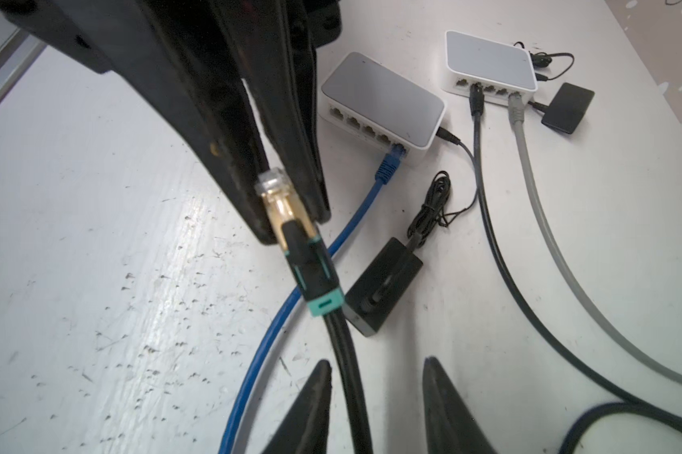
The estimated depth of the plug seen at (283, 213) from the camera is 7.9 centimetres.
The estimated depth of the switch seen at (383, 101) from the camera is 23.1 centimetres.
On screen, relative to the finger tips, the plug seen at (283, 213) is higher.
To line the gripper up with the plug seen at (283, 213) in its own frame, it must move 5.3 centimetres up.
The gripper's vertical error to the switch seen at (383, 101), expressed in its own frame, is 6.6 centimetres up.
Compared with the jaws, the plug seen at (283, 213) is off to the left.
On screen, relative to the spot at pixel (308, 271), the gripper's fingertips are lower.
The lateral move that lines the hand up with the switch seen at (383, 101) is 0.7 centimetres to the right.
